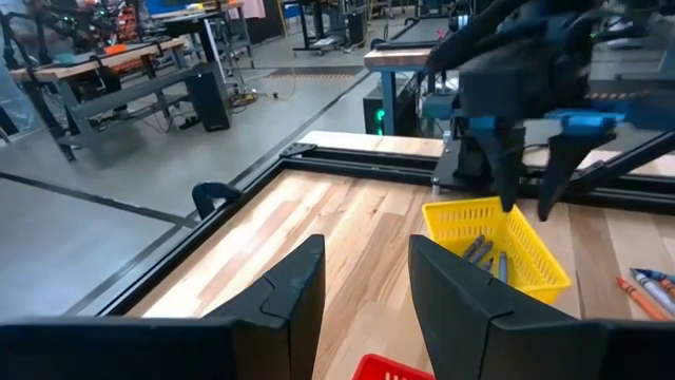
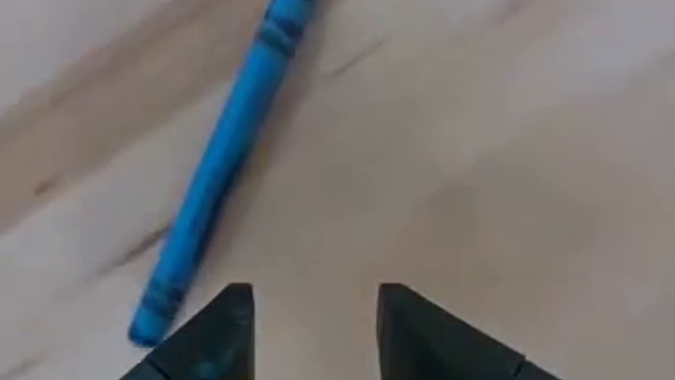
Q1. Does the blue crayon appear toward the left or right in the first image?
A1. right

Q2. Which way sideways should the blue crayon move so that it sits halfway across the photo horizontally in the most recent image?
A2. right

